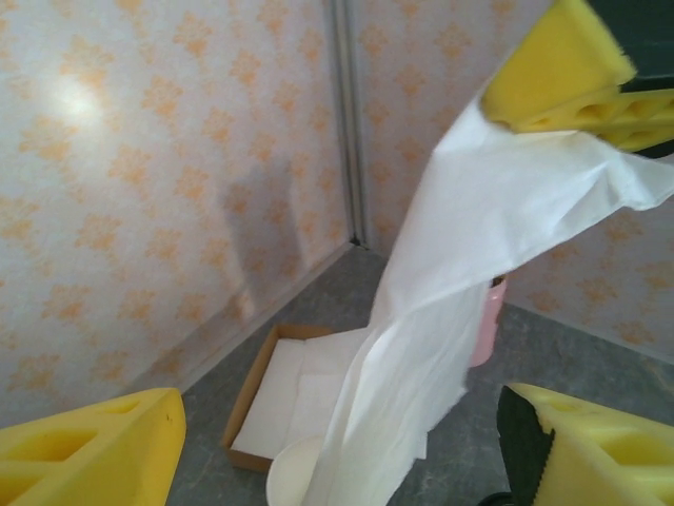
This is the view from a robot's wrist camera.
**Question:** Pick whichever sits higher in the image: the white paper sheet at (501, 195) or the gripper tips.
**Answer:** the white paper sheet at (501, 195)

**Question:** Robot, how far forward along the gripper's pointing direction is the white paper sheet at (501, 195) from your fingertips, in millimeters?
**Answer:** 38

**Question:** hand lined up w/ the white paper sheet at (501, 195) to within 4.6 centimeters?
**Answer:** no

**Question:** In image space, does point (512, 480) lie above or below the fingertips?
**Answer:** below

